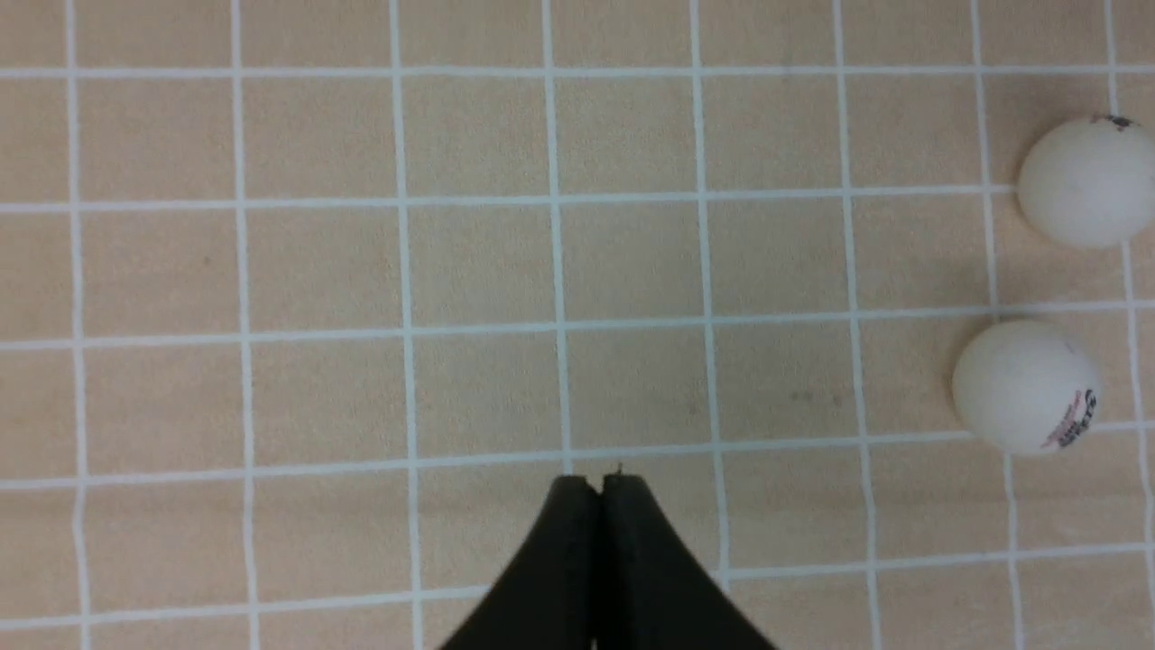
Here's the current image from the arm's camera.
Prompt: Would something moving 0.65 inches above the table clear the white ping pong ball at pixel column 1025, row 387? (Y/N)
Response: N.

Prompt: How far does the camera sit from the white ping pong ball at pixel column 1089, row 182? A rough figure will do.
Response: About 9 inches.

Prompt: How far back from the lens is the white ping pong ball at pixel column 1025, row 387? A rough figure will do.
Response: About 9 inches.

